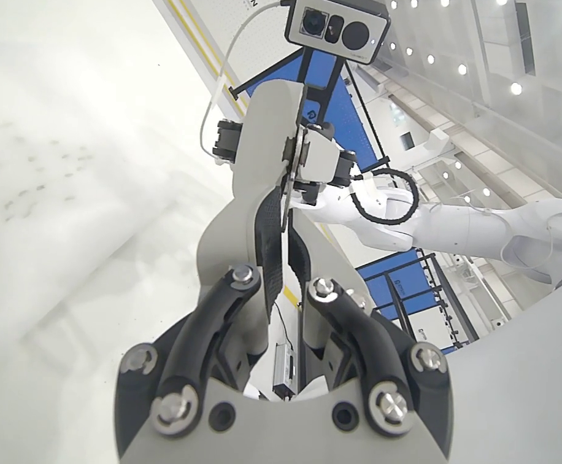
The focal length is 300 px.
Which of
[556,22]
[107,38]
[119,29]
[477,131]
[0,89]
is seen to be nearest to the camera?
[0,89]

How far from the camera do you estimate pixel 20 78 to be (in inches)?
9.25

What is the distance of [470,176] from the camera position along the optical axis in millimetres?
5781

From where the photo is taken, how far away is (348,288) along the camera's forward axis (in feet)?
0.305

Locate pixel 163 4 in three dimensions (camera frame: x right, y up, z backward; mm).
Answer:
(-993, 1904, -2309)

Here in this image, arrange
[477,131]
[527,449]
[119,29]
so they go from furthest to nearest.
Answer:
1. [477,131]
2. [119,29]
3. [527,449]

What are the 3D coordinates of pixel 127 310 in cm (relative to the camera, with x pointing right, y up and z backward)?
(-13.6, -7.0, -26.7)

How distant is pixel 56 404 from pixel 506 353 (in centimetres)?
47.6

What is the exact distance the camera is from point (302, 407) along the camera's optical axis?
64 mm

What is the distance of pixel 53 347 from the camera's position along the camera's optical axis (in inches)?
7.93

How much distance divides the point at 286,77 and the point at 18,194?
298.4 centimetres

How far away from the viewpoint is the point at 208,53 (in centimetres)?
261.4

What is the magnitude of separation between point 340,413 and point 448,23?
6.986 m

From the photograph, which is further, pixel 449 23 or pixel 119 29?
pixel 449 23

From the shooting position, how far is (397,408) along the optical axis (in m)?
0.062

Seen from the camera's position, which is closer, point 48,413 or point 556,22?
point 48,413

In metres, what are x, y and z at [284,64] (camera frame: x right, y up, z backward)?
(0.036, 1.590, -2.674)

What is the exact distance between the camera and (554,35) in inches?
132.65

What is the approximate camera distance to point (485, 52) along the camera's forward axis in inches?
181.17

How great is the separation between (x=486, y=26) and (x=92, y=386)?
6.384m

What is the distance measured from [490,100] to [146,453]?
22.431ft

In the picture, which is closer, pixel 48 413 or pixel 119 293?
pixel 48 413

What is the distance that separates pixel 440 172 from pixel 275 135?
713.2 centimetres
